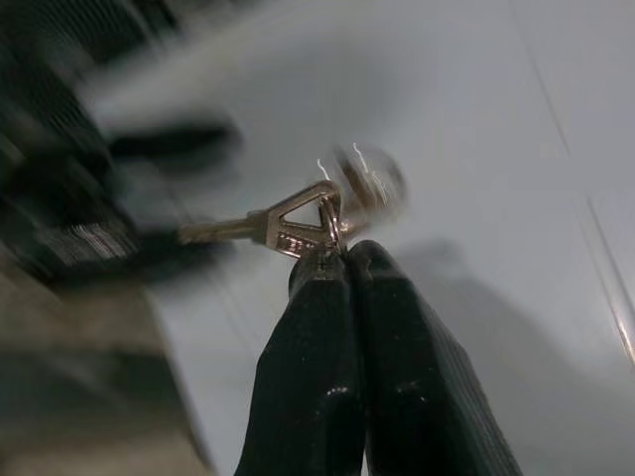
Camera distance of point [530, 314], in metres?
Approximately 0.130 metres
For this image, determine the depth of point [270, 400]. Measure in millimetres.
Approximately 58 millimetres
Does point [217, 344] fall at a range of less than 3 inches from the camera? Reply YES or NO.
NO
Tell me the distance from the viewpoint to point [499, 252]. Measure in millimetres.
Approximately 149 millimetres
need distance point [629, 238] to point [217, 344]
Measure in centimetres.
Approximately 15.4 centimetres
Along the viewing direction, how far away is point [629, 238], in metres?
Approximately 0.137 metres
